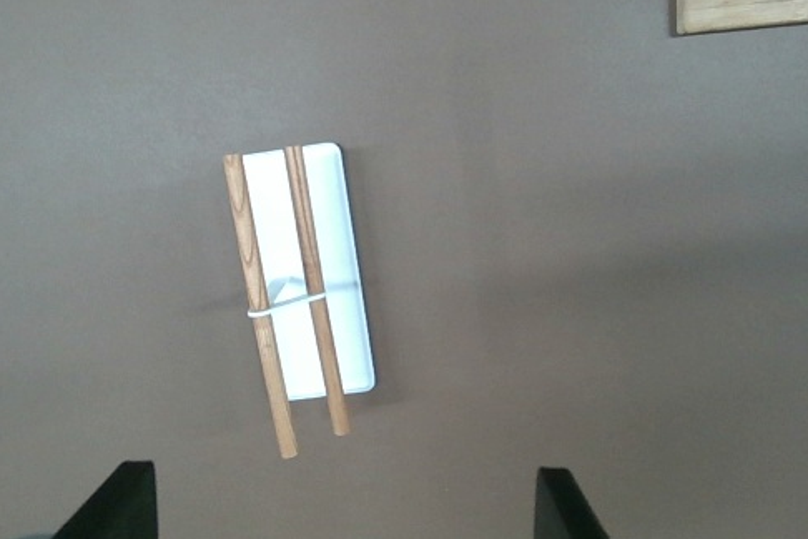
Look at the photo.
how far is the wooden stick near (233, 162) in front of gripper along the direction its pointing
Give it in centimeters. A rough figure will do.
32 cm
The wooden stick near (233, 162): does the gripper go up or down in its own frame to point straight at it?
up
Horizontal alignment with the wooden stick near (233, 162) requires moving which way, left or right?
left
